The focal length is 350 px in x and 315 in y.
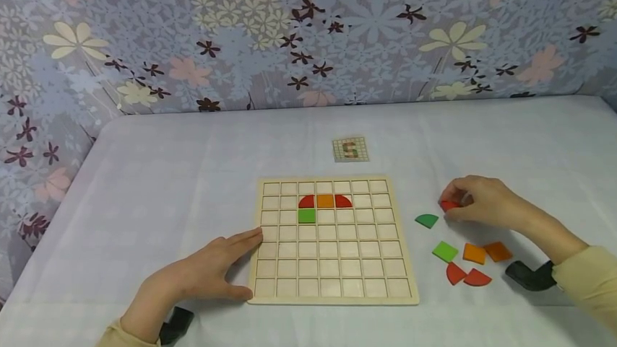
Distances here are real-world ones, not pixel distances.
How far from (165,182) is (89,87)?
0.270 meters

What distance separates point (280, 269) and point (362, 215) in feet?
0.506

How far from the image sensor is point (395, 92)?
700 millimetres

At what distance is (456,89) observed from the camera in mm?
686

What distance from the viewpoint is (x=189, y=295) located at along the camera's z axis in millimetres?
411

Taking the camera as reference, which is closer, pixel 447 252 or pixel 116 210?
pixel 447 252

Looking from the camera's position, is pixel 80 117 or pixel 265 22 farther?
pixel 80 117

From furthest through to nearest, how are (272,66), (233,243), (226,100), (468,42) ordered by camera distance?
(226,100), (272,66), (468,42), (233,243)

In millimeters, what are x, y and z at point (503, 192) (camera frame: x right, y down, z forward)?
(247, 26, 469)

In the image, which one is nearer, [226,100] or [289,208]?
[289,208]

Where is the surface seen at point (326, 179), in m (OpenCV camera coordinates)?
(0.029, 0.010, 0.602)

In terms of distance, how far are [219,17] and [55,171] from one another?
1.355ft

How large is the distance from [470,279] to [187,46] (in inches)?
22.87

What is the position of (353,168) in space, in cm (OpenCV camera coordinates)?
(7.8, -1.1, 61.7)

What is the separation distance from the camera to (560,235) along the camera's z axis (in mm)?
417

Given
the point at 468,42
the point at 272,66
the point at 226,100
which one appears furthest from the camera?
the point at 226,100

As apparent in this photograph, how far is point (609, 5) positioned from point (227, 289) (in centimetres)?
70.8

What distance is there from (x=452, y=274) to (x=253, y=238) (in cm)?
27.4

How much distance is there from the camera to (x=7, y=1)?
45.2 centimetres

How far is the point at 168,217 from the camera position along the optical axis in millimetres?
562

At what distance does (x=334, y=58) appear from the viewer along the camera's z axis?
602 millimetres

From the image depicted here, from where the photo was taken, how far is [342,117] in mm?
713

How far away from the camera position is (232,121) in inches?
28.55
